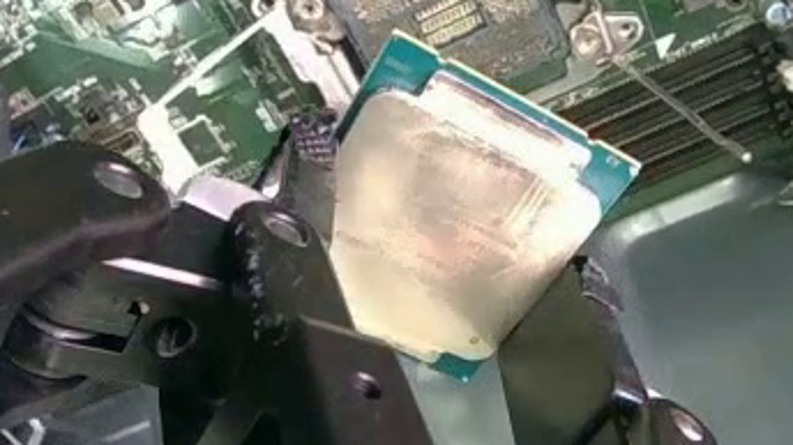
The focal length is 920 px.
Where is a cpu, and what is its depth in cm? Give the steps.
Pixel: (462, 229)
Edge pixels: (338, 156), (556, 276)
Size in pixels = √((556 - 338)² + (276 - 156)²) = 249 px
Real size ≈ 4.1 cm
Distance from the camera = focal length × real size / size in pixels = 920 × 4.1 / 249 = 15.1 cm
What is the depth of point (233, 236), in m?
0.112
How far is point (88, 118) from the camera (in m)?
0.297
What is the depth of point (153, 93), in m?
0.293
